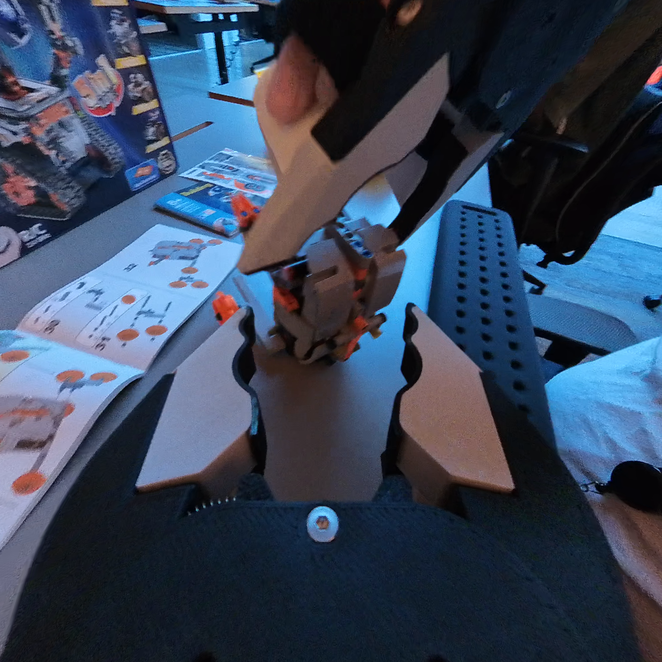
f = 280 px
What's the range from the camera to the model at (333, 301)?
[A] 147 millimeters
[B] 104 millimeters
[A]
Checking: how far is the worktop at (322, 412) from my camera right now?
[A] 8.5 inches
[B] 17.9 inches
[A]
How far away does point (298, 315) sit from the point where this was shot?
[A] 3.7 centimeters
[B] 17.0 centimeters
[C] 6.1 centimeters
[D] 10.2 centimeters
[B]
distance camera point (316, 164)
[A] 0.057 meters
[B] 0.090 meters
[B]
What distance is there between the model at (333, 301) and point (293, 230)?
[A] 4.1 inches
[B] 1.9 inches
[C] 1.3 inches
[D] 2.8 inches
[B]
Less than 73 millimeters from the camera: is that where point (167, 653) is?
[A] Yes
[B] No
[A]
